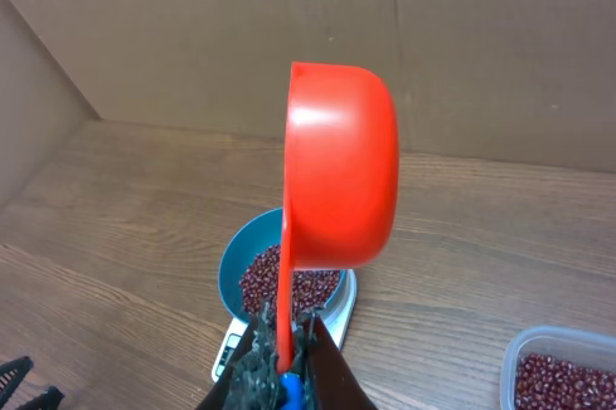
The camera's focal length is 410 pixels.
Operator: Euclidean distance, fingertips → the scoop at (340, 166)? Report lengths in inches. Number only.
Robot: 1.6
Operator: fingers to the scale at (338, 311) how far
Report lengths in inches. Number only.
Robot: 17.6
